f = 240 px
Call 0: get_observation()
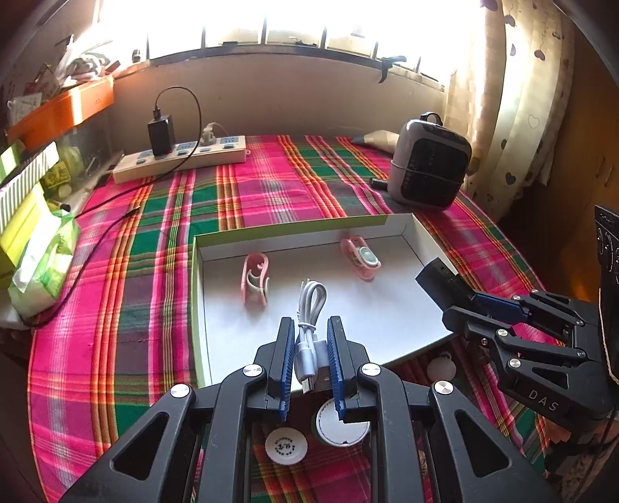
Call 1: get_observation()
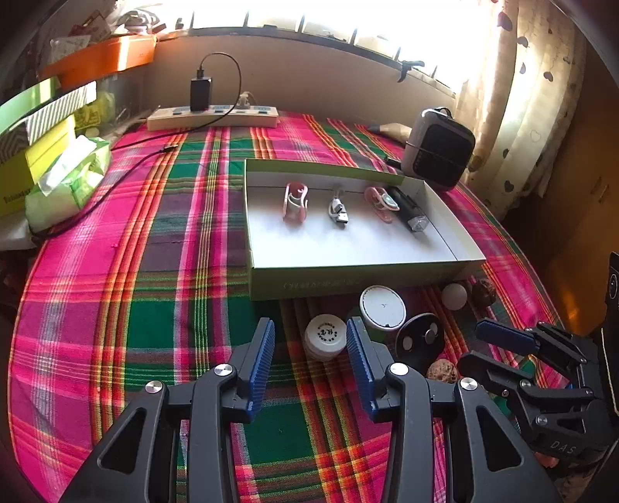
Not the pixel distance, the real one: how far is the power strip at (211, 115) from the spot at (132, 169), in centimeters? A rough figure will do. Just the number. 19
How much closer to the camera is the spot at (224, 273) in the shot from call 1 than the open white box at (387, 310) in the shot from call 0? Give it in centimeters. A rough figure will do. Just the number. 4
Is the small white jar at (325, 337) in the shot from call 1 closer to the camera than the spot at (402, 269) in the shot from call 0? Yep
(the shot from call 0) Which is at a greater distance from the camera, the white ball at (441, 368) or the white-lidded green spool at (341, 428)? white ball
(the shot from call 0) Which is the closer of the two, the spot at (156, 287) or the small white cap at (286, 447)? small white cap at (286, 447)
